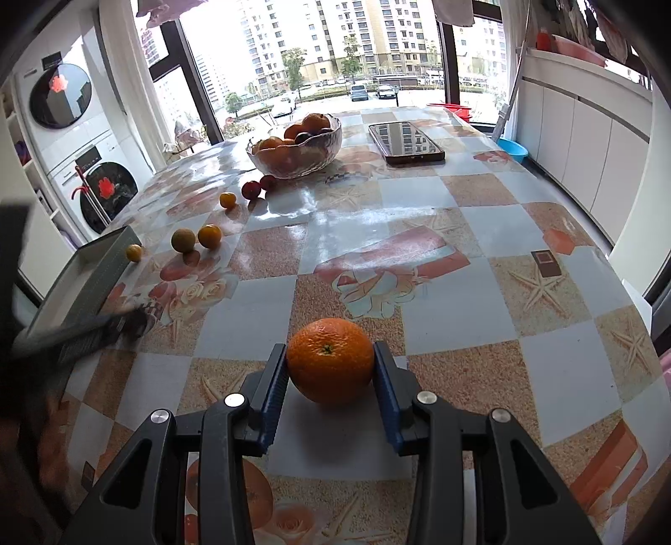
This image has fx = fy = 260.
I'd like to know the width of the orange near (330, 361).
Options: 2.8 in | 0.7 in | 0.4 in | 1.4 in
1.4 in
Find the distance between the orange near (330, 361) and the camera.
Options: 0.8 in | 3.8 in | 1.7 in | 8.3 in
3.8 in
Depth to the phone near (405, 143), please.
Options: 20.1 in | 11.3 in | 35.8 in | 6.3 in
11.3 in
